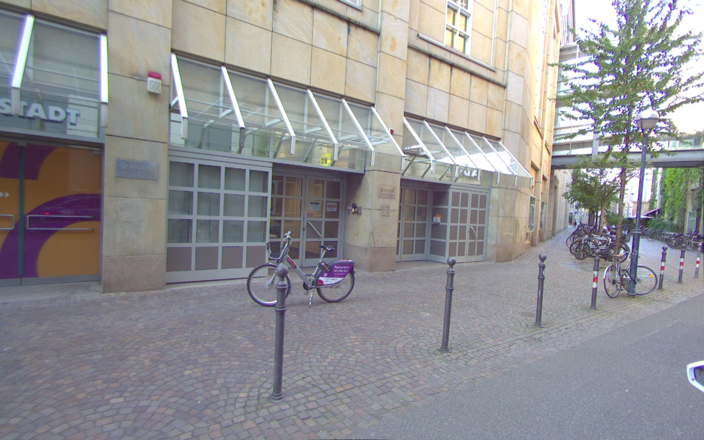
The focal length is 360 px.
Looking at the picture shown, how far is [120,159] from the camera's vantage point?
5600 mm

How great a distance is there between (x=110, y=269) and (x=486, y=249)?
1038 cm

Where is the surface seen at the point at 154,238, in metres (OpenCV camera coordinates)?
(-3.32, 0.25, 5.99)

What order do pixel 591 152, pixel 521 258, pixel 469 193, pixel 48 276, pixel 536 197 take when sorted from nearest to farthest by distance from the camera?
pixel 48 276 → pixel 469 193 → pixel 521 258 → pixel 536 197 → pixel 591 152

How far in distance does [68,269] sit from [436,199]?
29.8 ft

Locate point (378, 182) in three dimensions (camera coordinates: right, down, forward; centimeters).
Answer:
(57, -92, 871)

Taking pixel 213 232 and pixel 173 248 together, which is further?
pixel 213 232

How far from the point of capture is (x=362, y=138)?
7.29 m

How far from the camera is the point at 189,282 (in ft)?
21.5

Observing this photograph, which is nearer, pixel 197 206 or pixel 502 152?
pixel 197 206

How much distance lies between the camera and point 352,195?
30.2 feet

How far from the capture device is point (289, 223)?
12569mm

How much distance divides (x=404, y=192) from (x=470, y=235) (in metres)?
2.51

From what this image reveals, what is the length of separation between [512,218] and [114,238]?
11472 millimetres

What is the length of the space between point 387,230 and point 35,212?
22.1ft

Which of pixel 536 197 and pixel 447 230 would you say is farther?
pixel 536 197

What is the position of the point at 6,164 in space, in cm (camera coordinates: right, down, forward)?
(-544, -88, 565)

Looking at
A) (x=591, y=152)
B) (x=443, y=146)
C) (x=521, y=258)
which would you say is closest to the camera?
(x=443, y=146)

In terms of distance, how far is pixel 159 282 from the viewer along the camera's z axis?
239 inches

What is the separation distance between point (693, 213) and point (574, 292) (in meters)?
32.2

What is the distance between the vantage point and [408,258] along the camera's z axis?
10.9 metres

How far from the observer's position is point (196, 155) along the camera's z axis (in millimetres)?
6554

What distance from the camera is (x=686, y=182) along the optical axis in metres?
33.5
